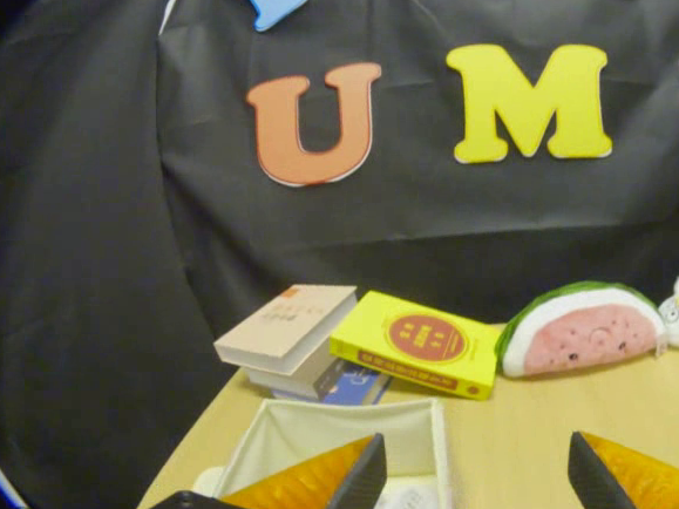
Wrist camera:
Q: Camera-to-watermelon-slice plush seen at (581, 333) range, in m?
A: Seen from the camera, the watermelon-slice plush seen at (581, 333) lies at a depth of 0.470 m.
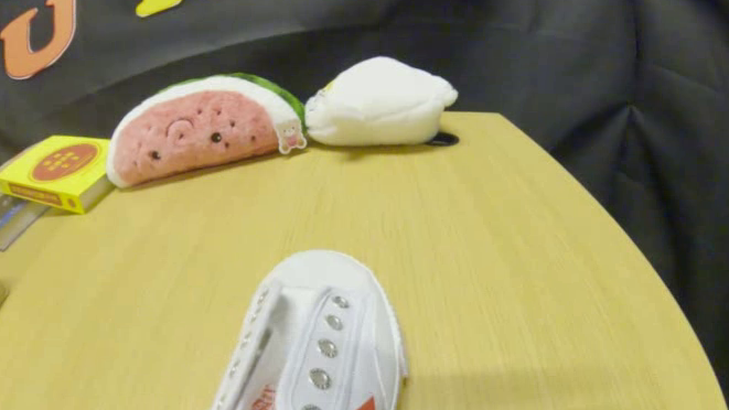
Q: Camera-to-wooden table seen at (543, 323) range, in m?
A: Seen from the camera, the wooden table seen at (543, 323) lies at a depth of 0.192 m.
